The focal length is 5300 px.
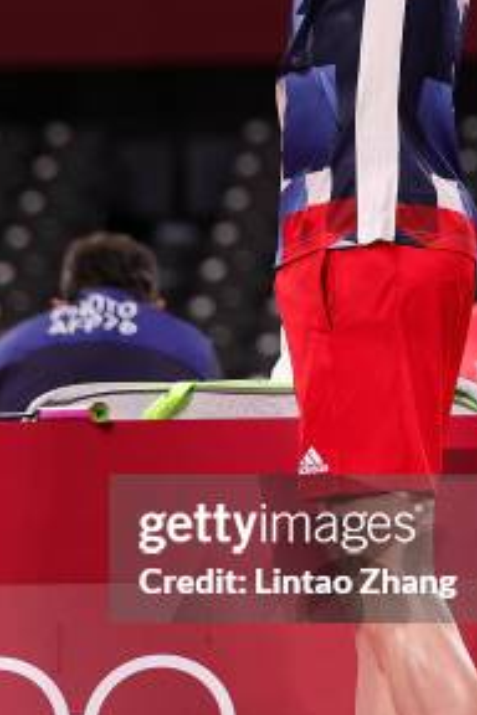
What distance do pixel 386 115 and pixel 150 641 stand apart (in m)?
0.87

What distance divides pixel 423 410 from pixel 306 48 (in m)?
0.53

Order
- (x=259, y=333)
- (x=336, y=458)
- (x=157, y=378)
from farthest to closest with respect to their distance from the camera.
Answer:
(x=259, y=333) → (x=157, y=378) → (x=336, y=458)

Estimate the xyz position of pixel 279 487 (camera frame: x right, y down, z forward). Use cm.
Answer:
(6, 18, 728)

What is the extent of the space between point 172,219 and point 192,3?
1.27m

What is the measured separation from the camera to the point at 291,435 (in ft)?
23.9

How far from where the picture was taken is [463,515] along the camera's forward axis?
7.30 m

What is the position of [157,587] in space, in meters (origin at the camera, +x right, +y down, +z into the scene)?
(-0.11, 0.31, 7.27)

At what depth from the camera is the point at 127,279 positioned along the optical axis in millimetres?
12123

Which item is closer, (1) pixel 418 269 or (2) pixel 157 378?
(1) pixel 418 269

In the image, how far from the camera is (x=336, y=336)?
6.83 m

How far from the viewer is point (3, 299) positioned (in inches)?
1010

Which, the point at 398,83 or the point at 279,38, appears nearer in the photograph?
the point at 398,83

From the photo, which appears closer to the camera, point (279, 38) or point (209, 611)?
point (209, 611)

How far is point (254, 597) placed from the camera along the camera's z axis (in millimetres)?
7286

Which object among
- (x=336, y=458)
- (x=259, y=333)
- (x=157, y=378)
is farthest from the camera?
(x=259, y=333)

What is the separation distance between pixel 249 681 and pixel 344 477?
580mm

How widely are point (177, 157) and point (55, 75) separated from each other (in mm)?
967

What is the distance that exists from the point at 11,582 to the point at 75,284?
16.3 feet

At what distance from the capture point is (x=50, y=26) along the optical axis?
27.0 metres

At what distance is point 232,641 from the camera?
7.30 m

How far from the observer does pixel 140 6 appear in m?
26.9

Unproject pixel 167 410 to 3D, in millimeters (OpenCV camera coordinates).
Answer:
(-101, 76, 7560)
